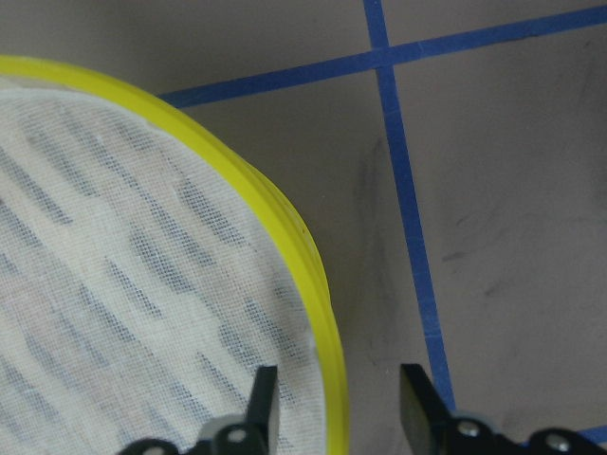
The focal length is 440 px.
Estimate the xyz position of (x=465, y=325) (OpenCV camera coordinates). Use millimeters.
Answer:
(90, 58, 252)

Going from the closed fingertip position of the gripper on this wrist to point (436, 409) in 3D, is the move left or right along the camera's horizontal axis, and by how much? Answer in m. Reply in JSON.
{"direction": "right", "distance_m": 0.025}

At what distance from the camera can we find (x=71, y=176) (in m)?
0.16

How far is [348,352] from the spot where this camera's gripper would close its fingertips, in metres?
0.10

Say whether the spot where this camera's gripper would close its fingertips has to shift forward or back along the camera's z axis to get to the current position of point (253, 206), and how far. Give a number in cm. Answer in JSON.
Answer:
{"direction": "back", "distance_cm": 3.4}

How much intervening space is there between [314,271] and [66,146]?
0.11 meters

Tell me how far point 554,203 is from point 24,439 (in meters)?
0.28

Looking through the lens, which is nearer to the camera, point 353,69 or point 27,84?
point 27,84

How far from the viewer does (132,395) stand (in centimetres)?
16.6

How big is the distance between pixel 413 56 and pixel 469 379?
188 mm

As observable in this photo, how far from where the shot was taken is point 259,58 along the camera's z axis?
0.25 metres

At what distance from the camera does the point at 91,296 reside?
0.17 metres

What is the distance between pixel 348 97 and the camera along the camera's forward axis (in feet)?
0.81

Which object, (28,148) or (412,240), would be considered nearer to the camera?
(28,148)

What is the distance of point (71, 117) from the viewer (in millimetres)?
159

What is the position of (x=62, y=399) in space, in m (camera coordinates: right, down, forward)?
(-0.094, 0.067, 0.166)

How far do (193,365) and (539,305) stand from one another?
19.6cm

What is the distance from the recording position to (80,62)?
0.815 ft

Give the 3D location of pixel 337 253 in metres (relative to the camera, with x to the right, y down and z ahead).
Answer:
(0.016, 0.017, 0.251)

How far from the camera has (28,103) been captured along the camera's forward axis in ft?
0.52

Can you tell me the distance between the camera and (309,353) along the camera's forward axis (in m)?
0.16

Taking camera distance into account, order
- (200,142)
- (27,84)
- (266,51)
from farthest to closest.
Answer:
1. (266,51)
2. (27,84)
3. (200,142)

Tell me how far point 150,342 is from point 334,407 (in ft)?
0.25

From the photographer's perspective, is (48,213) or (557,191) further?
(557,191)

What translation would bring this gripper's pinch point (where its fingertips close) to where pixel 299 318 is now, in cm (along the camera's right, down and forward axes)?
(-1.5, -2.6, 0.2)

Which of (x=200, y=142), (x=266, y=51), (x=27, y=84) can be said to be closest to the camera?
(x=200, y=142)

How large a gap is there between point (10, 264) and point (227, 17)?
6.67 inches
